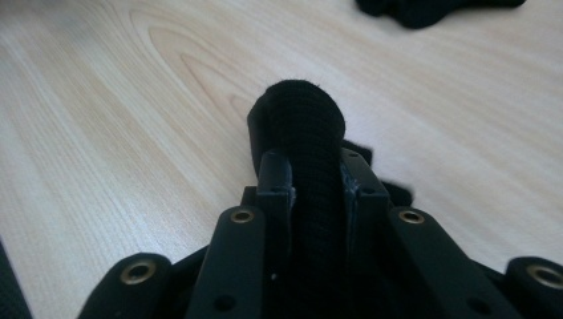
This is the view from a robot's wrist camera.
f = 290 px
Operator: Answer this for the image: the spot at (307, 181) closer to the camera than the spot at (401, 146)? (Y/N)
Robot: Y
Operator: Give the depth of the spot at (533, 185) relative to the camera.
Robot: 122 millimeters
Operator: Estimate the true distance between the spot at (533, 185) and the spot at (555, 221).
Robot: 16 millimeters
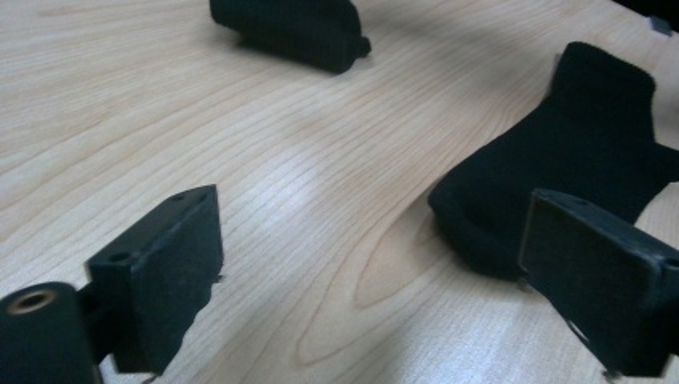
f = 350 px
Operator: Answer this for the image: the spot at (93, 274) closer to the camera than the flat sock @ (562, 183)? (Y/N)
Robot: Y
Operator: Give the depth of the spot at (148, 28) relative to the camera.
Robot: 201 millimeters
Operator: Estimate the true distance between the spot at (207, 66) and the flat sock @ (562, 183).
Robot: 203 millimeters
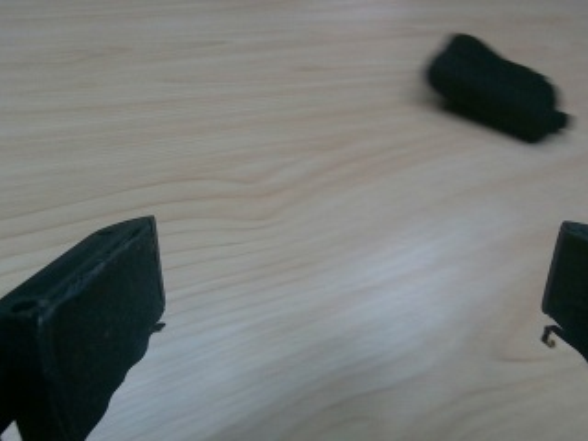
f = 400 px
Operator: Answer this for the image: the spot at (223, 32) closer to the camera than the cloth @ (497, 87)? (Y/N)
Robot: N
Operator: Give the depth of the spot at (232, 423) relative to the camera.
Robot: 121 millimeters
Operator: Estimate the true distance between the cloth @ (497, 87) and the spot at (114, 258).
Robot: 245 millimeters
